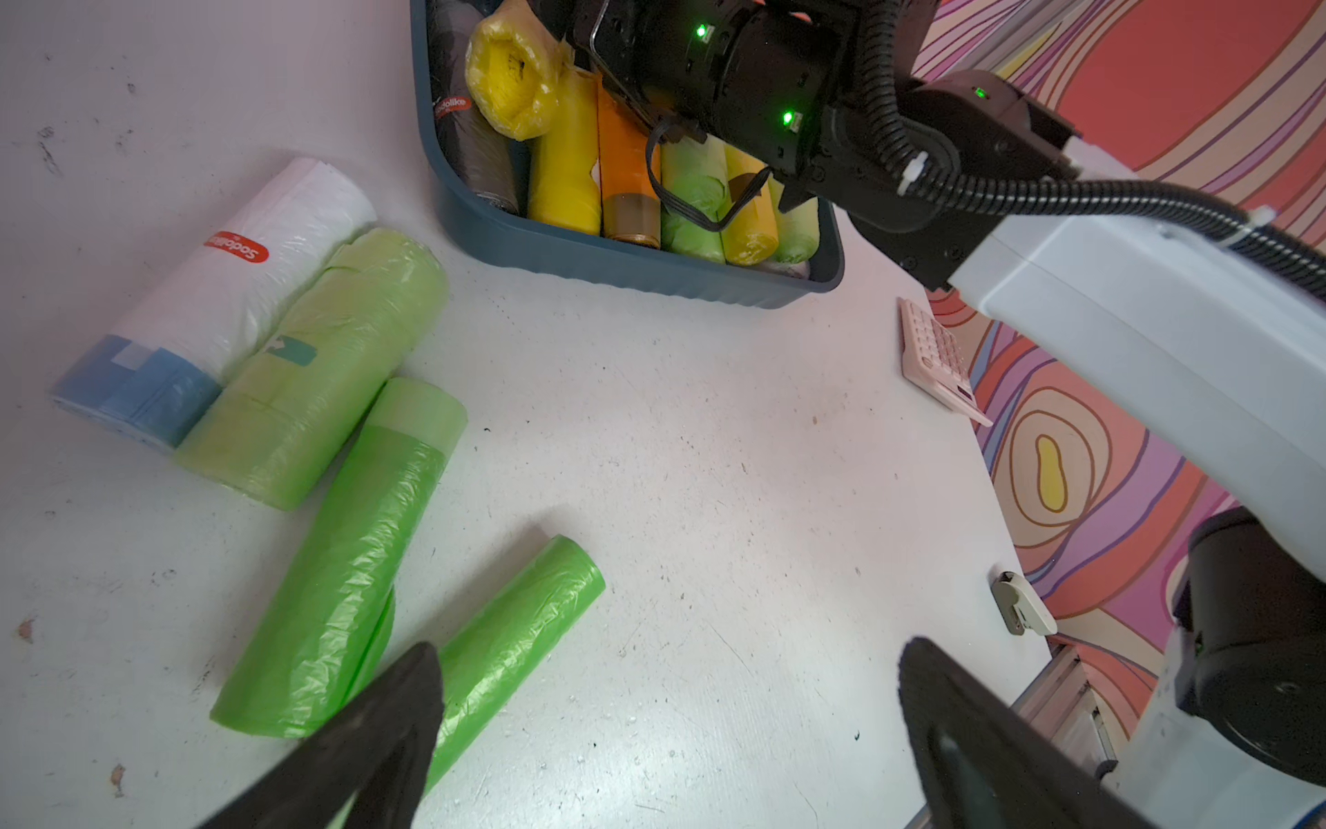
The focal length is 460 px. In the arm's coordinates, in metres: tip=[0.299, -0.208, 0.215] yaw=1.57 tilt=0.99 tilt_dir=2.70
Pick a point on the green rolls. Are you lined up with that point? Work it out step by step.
Green rolls: at (515, 640)
Where the gripper would land if lowered vertically: (478, 634)
Offset right in the image ≈ 0.017 m
Offset up in the image ≈ -0.003 m
Image right, in the arm's axes = (cos(yaw), sin(yaw)) = (cos(1.57), sin(1.57)) = (0.001, 1.000)
Image up, in the arm's axes = (-sin(yaw), cos(yaw)) = (-1.000, 0.001)
Move = offset right × image right + offset up × image up = 0.017 × (0.001, 1.000) + (-0.003) × (-1.000, 0.001) = (0.003, 0.017) m
Target = tip + move = (0.299, -0.208) + (0.003, 0.017) = (0.302, -0.191) m
Distance to move = √(0.003² + 0.017²) = 0.017 m
Lined up (within 0.02 m)? 0.017 < 0.02, so yes
